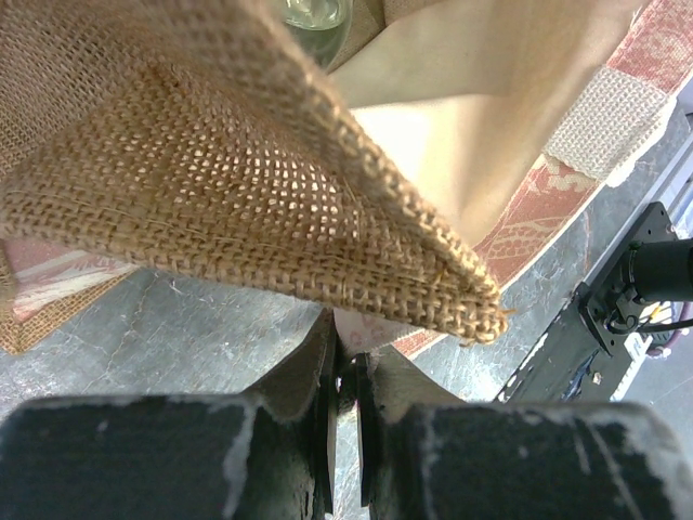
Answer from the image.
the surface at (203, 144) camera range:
0.093 m.
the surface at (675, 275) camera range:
0.405 m.
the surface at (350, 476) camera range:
0.276 m.
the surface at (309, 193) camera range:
0.085 m.
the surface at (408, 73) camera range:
0.263 m.
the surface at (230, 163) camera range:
0.091 m.
